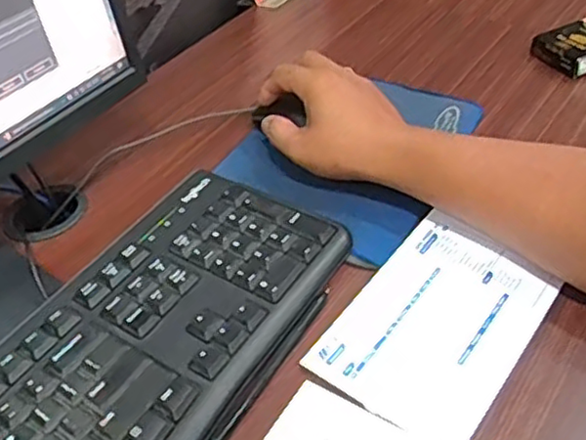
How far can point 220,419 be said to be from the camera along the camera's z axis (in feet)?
1.262

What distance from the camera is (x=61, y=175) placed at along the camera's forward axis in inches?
22.81

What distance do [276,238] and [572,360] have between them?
0.206 meters

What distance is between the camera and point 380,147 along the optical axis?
1.549ft

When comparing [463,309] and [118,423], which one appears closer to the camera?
[118,423]

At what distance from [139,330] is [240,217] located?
10.9 cm

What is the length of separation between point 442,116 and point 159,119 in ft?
0.877

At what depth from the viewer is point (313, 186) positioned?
1.735 ft

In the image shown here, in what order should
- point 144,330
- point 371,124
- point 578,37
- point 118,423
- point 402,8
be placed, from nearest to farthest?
point 118,423
point 144,330
point 371,124
point 578,37
point 402,8

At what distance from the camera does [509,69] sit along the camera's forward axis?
63.0 centimetres

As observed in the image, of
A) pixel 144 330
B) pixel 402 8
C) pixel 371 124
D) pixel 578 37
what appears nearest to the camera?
pixel 144 330

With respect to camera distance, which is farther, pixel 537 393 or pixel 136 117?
pixel 136 117

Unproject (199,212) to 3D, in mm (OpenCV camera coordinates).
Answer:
(-68, -6, 493)

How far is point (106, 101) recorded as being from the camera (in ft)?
1.715

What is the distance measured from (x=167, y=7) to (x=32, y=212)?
0.284 metres

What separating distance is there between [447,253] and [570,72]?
0.855ft

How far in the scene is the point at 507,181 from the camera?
0.426m

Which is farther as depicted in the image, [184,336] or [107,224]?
[107,224]

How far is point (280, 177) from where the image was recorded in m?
0.545

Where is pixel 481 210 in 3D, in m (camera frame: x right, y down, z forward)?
(0.127, -0.007, 0.440)

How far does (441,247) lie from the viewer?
1.540ft

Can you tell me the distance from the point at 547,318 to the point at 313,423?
0.544 feet

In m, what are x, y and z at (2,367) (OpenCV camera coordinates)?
(-0.175, 0.088, 0.416)
